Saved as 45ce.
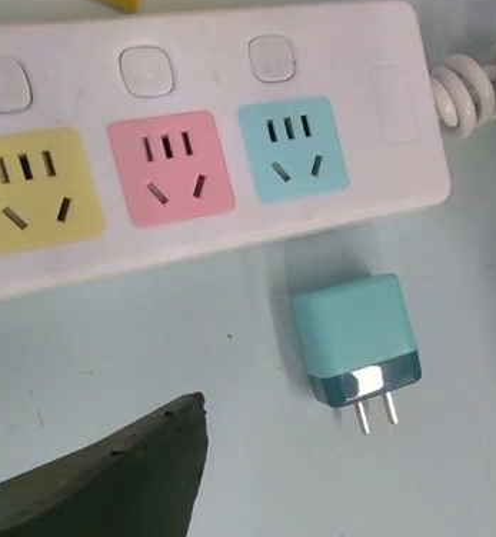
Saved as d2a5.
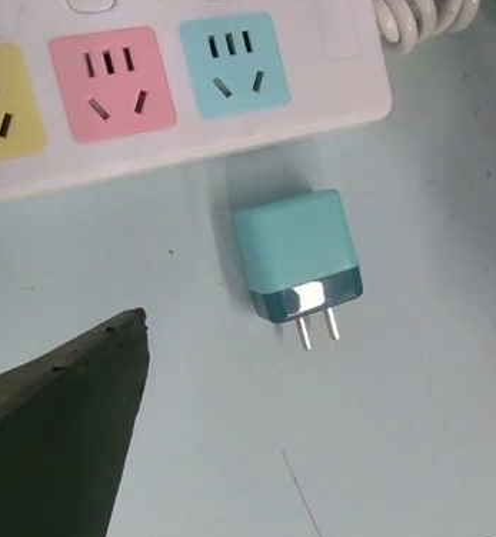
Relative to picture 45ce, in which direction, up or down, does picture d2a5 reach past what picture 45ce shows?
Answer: down
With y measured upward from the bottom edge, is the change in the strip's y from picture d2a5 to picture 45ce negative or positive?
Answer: negative
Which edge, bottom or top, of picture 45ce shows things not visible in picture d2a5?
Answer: top
